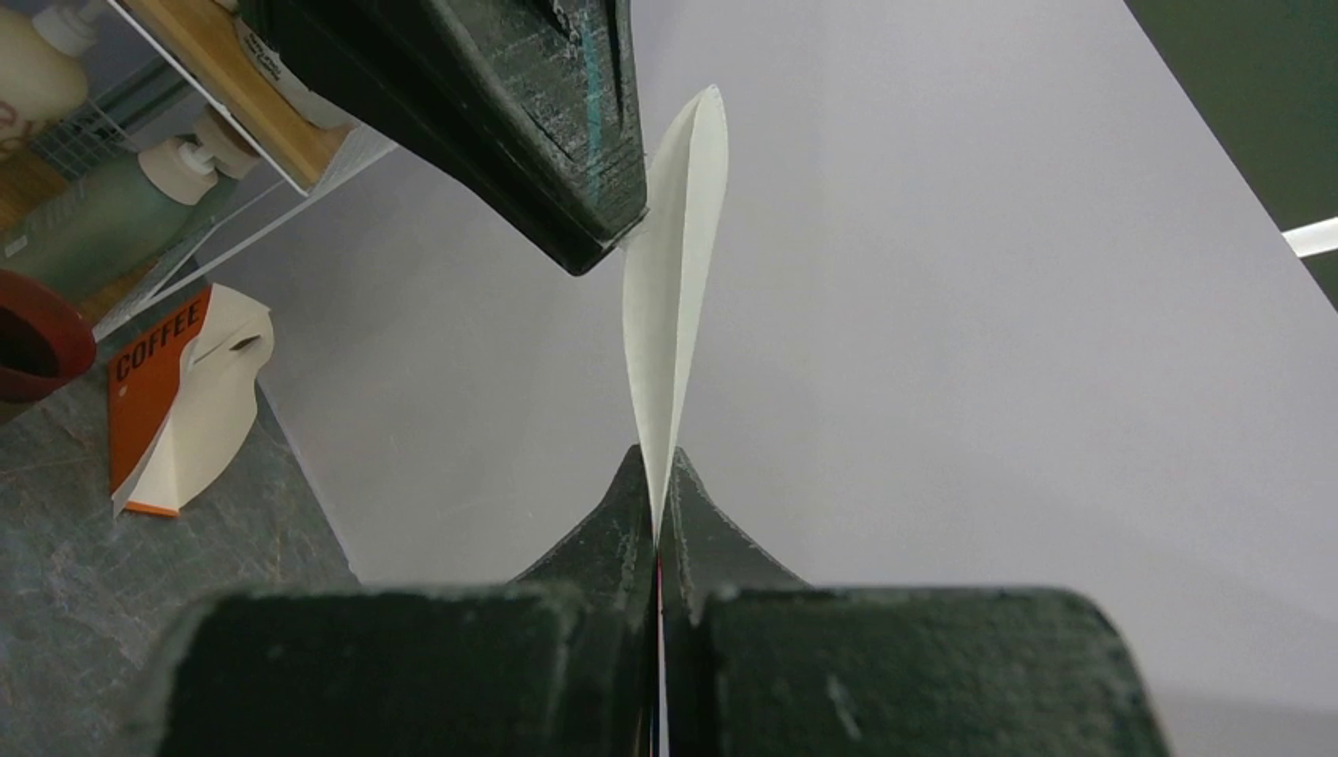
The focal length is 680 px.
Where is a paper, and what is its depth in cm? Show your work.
Location: (183, 374)
Opposite edges: (190, 302), (190, 499)
Apparent size = 499 - 302 = 197 px
True size ≈ 16.0 cm
Depth = focal length × true size / apparent size = 680 × 16.0 / 197 = 55.2 cm
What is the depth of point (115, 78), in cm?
67.0
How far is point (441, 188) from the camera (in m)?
0.710
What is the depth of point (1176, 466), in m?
0.605
